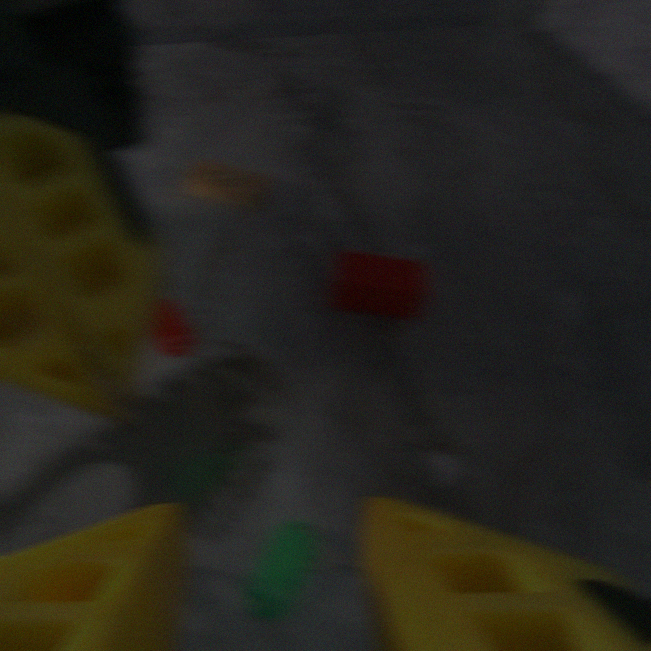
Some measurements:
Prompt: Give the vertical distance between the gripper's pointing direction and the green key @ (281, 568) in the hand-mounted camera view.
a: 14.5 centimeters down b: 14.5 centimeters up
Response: a

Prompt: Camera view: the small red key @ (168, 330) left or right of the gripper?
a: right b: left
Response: b

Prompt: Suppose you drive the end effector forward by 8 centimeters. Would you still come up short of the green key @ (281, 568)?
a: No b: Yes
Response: b

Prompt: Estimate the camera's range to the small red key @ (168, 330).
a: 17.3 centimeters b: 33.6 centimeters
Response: b

